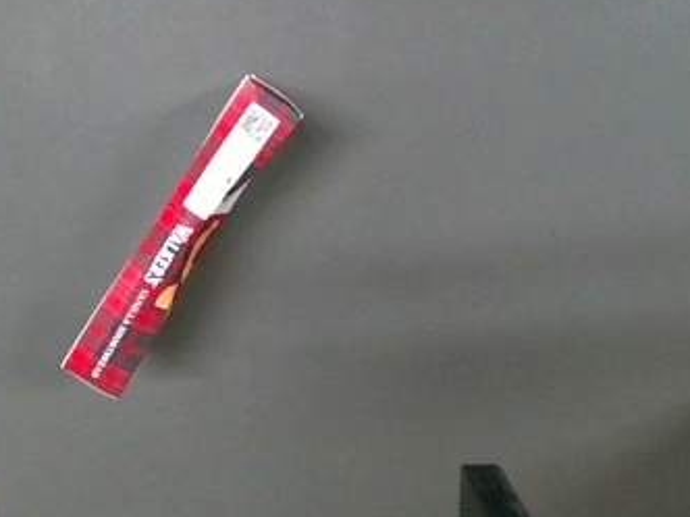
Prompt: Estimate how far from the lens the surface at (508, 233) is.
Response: Roughly 578 mm.

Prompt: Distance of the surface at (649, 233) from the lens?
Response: Roughly 588 mm.

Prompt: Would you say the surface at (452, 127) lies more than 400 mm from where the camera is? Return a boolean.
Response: True

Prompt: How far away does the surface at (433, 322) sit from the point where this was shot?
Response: Roughly 588 mm.

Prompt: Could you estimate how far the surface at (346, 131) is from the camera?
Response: Roughly 551 mm.

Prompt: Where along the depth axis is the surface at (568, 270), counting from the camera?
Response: Roughly 588 mm.

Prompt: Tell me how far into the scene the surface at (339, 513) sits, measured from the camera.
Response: Roughly 613 mm.

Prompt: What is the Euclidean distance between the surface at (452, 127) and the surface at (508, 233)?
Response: Roughly 85 mm.

